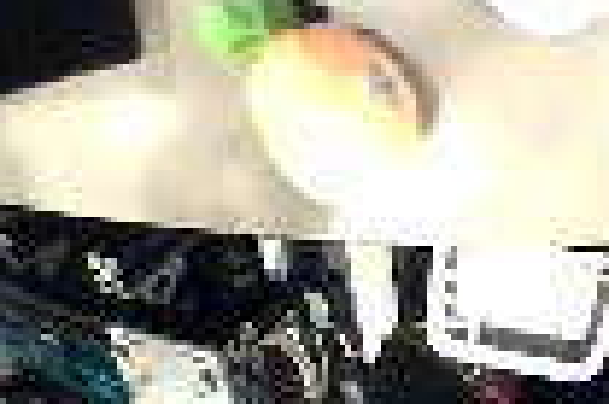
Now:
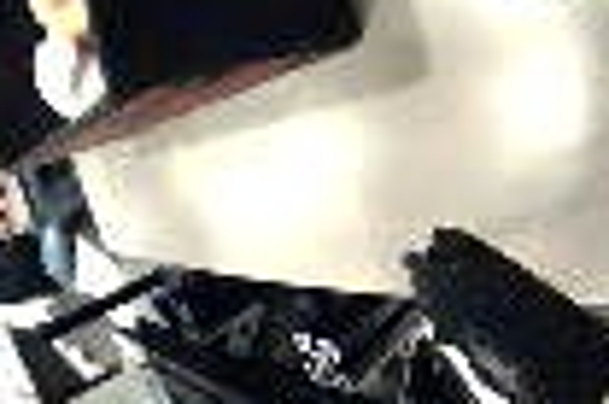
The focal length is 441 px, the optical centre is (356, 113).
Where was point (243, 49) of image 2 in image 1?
[64, 69]
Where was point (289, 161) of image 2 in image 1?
[91, 128]
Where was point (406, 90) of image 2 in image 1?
[163, 96]
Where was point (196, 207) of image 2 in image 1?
[20, 155]
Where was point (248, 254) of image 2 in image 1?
[58, 193]
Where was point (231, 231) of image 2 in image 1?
[46, 175]
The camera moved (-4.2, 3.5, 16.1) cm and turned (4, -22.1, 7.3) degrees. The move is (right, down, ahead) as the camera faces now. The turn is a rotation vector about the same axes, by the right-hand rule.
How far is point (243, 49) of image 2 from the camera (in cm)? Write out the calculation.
In image 1: (64, 69)
Lens distortion: too large to triangulate
Depth by eye ≈ 17.3 cm
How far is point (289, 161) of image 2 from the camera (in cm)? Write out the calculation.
In image 1: (91, 128)
Lens distortion: too large to triangulate
Depth by eye ≈ 29.5 cm
